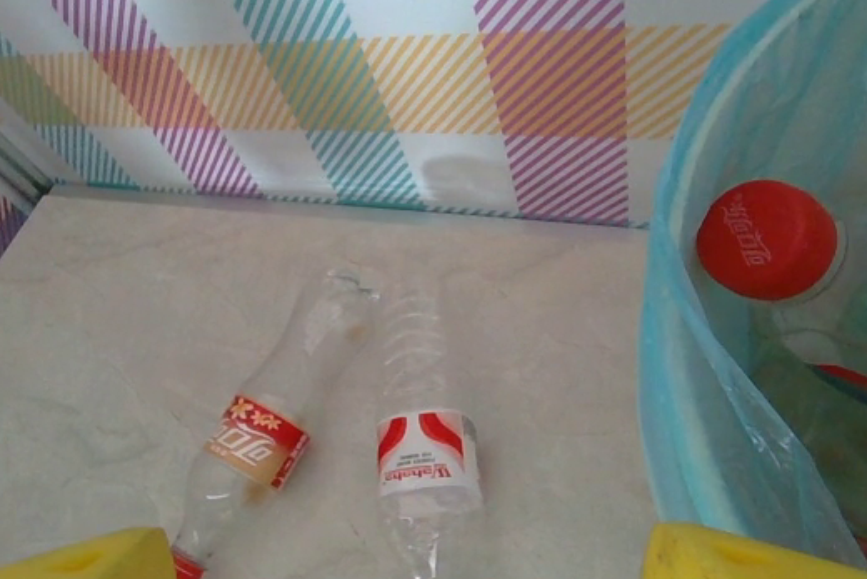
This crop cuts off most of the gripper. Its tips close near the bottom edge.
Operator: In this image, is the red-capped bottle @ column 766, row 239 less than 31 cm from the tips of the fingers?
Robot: Yep.
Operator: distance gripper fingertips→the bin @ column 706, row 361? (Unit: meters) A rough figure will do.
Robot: ~0.07 m.
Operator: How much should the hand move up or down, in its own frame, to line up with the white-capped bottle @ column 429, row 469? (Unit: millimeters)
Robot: 178 mm down.
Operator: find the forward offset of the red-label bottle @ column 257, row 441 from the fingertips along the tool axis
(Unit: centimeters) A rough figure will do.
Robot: ~28 cm.
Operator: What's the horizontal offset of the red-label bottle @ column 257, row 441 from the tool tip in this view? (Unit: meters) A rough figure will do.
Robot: 0.09 m left.
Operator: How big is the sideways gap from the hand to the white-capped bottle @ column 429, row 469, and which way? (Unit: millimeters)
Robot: 17 mm right.
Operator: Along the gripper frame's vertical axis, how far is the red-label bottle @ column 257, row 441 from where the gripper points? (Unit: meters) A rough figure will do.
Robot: 0.20 m down.
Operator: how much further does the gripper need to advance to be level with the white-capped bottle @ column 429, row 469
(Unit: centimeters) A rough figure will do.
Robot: ~23 cm.
